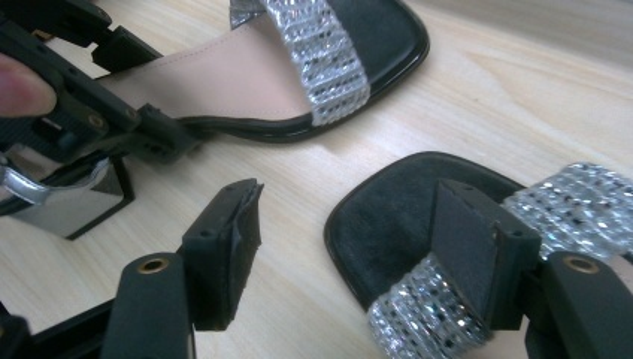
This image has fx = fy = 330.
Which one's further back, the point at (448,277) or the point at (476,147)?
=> The point at (476,147).
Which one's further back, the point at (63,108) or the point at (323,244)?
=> The point at (323,244).
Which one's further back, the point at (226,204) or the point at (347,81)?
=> The point at (347,81).
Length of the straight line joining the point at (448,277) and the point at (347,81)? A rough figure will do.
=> 98 millimetres.
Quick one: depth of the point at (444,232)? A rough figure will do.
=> 90 millimetres.
